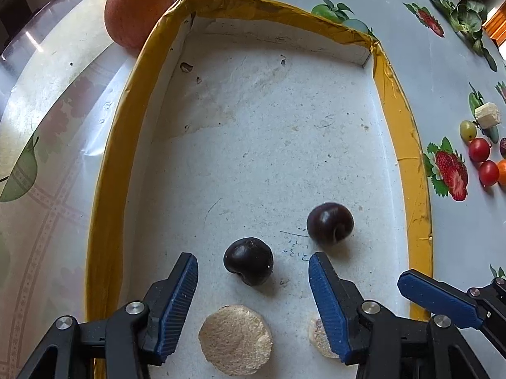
To lose sight of the small brown round fruit at pixel (x=330, y=222) as quickly as possible by panning, which way should the camera go, right or left?
left
Moving the small brown round fruit at pixel (x=330, y=222) the greatest distance sideways to touch a side border, which border, left or right, would it touch?
left
